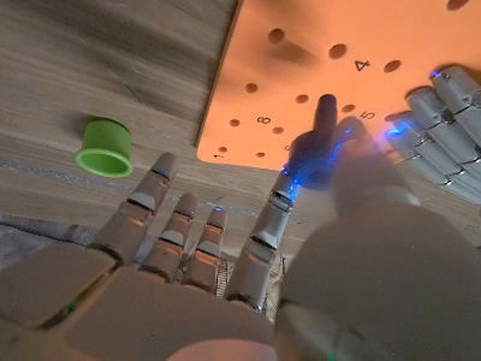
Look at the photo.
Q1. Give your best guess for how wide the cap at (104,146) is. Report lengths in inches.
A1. I'd put it at 1.7in.

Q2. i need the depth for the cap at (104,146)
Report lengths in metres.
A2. 0.231m, roughly.

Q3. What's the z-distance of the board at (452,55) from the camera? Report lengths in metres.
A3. The camera is 0.166m from the board at (452,55).

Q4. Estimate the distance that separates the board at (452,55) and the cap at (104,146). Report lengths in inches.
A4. That's roughly 10.0in.

